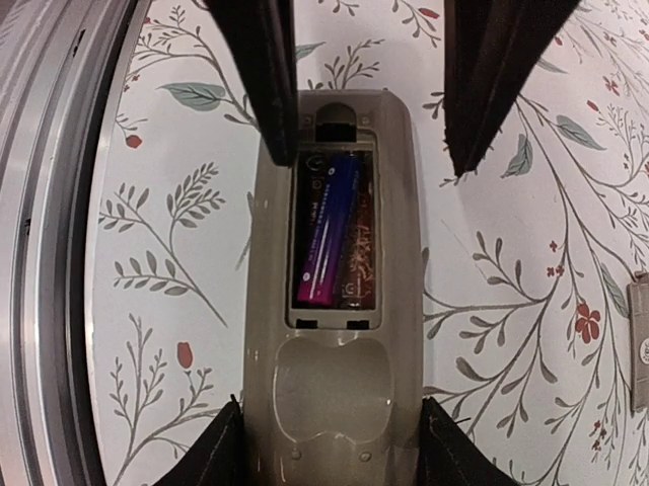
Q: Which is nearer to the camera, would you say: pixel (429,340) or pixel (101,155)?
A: Pixel (429,340).
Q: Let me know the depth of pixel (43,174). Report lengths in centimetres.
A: 11.9cm.
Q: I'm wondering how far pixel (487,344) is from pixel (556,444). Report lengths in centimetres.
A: 5.2cm.
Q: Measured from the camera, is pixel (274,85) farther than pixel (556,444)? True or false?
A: False.
